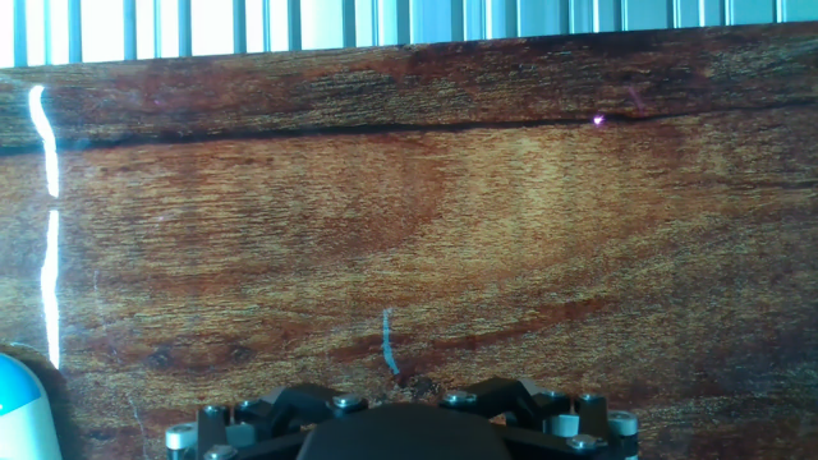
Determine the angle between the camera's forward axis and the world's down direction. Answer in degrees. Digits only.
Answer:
1
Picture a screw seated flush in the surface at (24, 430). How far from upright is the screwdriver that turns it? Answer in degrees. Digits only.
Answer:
29
